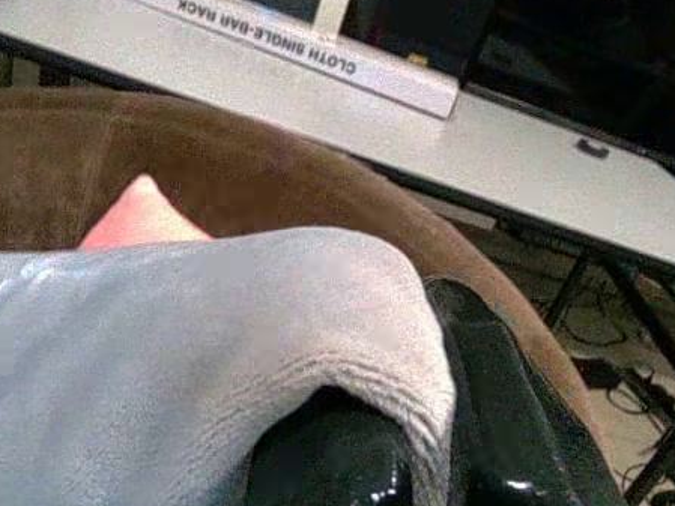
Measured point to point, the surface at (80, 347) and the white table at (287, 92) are 85.3 cm apart.
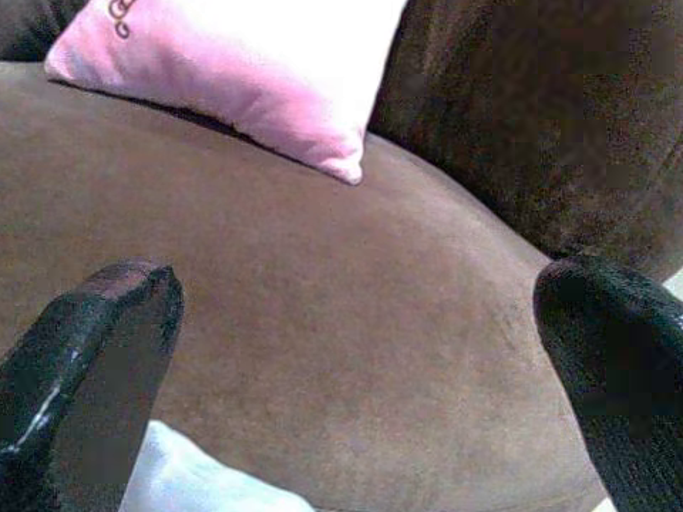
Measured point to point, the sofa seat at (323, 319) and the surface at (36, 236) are 17.3 cm apart.
